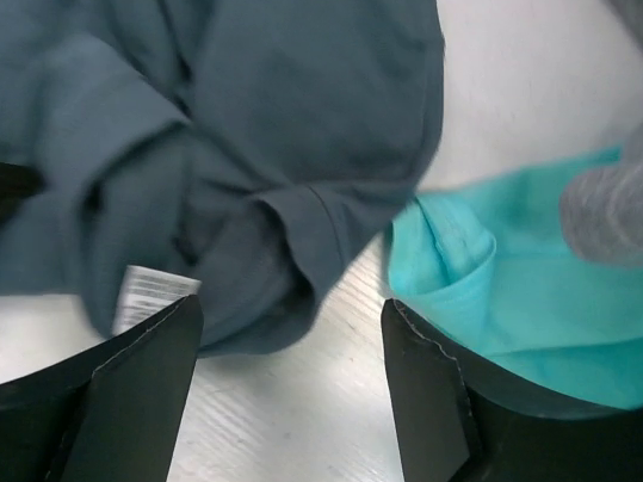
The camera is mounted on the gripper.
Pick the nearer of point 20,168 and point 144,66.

The nearer one is point 20,168.

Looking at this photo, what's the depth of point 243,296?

Point 243,296 sits about 18.9 cm away.

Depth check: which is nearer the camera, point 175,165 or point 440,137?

Going with point 175,165.

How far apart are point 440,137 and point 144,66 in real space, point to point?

Approximately 15.1 cm.

